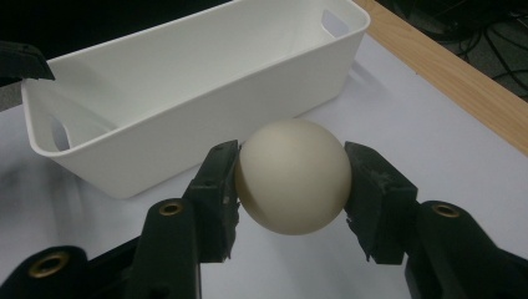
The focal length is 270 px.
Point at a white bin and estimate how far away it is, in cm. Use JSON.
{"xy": [171, 90], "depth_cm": 28.9}
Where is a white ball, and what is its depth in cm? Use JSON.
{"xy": [294, 171], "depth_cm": 8.4}
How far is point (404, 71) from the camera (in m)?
0.34
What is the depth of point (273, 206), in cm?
8.7
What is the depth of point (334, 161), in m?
0.09
